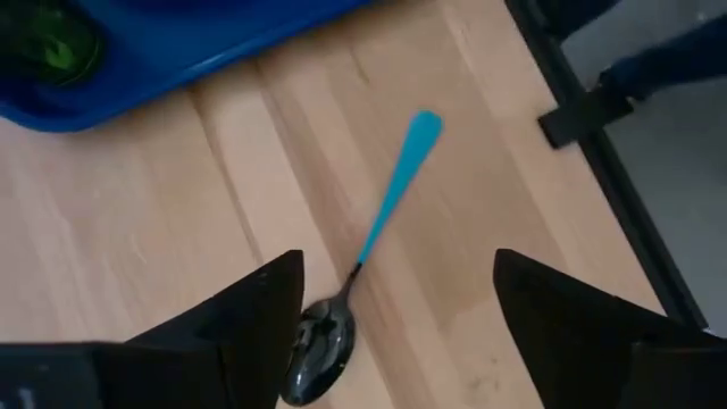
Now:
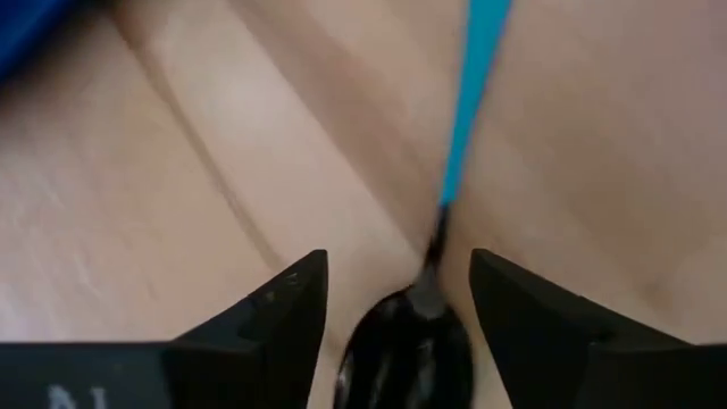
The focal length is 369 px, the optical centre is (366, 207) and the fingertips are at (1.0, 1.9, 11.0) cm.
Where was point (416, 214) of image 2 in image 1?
[344, 262]
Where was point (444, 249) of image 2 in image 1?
[353, 284]
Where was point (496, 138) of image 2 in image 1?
[395, 233]
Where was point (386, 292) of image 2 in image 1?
[321, 297]
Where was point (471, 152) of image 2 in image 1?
[379, 239]
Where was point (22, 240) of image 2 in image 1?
[96, 216]
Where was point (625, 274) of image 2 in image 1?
[434, 315]
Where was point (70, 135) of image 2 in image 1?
[147, 160]
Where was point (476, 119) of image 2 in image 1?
[386, 222]
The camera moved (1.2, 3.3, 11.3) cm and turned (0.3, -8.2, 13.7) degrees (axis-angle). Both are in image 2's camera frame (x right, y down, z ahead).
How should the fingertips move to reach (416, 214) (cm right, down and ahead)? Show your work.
Match in image 1: (344, 262)
Lens distortion: small
Corrected for the turn = (344, 262) rotated by (-0.3, 8.2, -13.7) degrees = (410, 262)
Disparity in y = 262 - 214 = 48 px
Pixels from centre = 262 - 207 = 55 px
Depth = (focal length * move down - pixels from centre * move ahead) / disparity = (369 * 3.3 - 55 * 11.3) / 48 = (1217.7 - 621.5) / 48 = 596.2 / 48 = 12.4 cm
Right of the camera = (x - centre x) * depth / focal length = (416 - 366) * 12.4 / 369 = 1.7 cm
Down from the camera = (y - centre y) * depth / focal length = (214 - 207) * 12.4 / 369 = 0.2 cm
From the fingertips = (right, down, depth) - fingertips = (1.7, 0.2, 12.4) - (1.0, 1.9, 11.0) = (0.7, -1.7, 1.4) cm
Would the fingertips close on that exact spot? no
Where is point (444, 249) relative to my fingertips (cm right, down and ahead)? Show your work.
Match in image 1: (353, 284)
Lens distortion: small
Corrected for the turn = (353, 284) rotated by (-0.3, 8.2, -13.7) degrees = (425, 281)
Disparity in y = 281 - 249 = 32 px
Pixels from centre = 281 - 207 = 74 px
Depth = (focal length * move down - pixels from centre * move ahead) / disparity = (369 * 3.3 - 74 * 11.3) / 32 = (1217.7 - 836.2) / 32 = 381.5 / 32 = 11.9 cm
Right of the camera = (x - centre x) * depth / focal length = (444 - 366) * 11.9 / 369 = 2.5 cm
Down from the camera = (y - centre y) * depth / focal length = (249 - 207) * 11.9 / 369 = 1.4 cm
From the fingertips = (right, down, depth) - fingertips = (2.5, 1.4, 11.9) - (1.0, 1.9, 11.0) = (1.5, -0.5, 0.9) cm
Would the fingertips close on that exact spot? maybe
